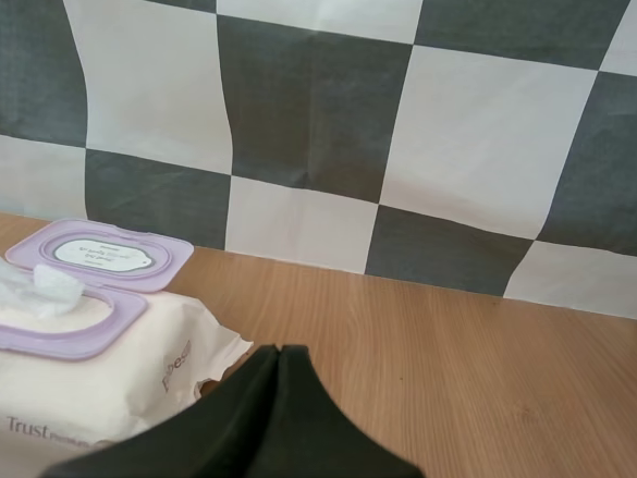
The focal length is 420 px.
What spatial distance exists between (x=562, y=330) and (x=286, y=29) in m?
0.384

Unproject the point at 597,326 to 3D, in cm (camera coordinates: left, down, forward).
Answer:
(-29.5, 9.2, 43.2)

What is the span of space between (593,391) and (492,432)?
119 mm

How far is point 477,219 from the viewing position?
41.3 centimetres

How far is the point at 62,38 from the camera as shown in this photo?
40.0 cm

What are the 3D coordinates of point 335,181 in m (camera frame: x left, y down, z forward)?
(-0.018, -0.057, 0.420)

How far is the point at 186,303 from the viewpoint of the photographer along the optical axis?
267 millimetres

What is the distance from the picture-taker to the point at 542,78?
0.344 m

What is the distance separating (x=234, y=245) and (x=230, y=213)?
3.6 centimetres

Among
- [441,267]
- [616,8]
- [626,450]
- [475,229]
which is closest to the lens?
[626,450]

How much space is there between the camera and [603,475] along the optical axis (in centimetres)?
27.1

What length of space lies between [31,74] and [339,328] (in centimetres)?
38.6

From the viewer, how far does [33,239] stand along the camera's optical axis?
0.303m

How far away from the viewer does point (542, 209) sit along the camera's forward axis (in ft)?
1.301

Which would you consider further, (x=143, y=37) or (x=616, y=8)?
(x=143, y=37)

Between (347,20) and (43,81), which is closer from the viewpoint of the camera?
(347,20)

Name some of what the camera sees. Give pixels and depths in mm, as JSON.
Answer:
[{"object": "open lid", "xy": [101, 254], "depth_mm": 305}]

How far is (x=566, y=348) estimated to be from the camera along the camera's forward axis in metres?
0.389
